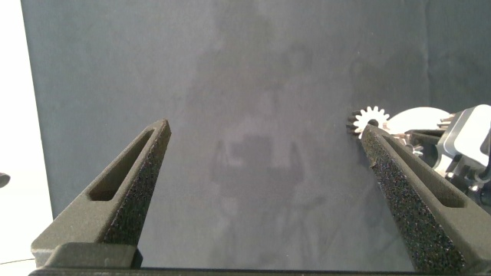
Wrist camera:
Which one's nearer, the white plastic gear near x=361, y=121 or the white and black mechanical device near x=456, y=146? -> white and black mechanical device
